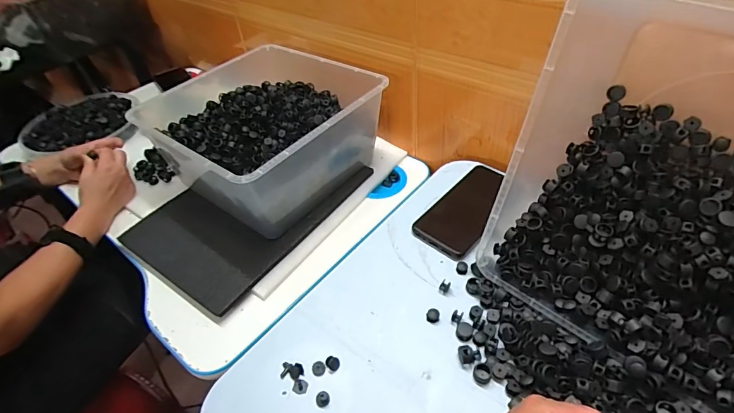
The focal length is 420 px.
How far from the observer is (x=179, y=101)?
0.837 meters

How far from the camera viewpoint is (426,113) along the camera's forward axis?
692 mm

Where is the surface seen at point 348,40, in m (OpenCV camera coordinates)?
(-0.032, -0.286, 0.717)

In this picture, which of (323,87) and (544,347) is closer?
(544,347)

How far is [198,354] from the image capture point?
1.696 feet

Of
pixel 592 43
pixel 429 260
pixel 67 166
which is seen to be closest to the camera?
pixel 592 43

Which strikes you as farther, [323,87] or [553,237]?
[323,87]

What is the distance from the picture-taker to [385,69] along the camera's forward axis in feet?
2.271

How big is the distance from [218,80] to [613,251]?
3.078ft

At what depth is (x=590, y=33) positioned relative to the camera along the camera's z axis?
0.359m

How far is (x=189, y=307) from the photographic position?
1.782 feet

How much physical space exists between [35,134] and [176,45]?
0.602m

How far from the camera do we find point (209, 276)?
1.878ft

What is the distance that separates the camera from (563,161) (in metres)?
0.474

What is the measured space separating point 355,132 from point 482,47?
0.720ft

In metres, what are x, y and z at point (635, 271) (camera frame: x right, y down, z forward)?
(0.265, 0.064, 0.411)

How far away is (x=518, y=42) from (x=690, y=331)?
1.197 ft

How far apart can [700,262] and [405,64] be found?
0.460 m

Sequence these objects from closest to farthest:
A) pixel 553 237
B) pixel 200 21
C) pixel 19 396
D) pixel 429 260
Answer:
1. pixel 553 237
2. pixel 429 260
3. pixel 19 396
4. pixel 200 21

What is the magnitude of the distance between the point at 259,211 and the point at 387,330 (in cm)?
23.6

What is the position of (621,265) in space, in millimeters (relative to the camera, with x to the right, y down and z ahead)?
(256, 59, 419)

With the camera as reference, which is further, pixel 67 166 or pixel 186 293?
pixel 67 166

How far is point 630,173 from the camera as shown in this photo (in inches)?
17.29
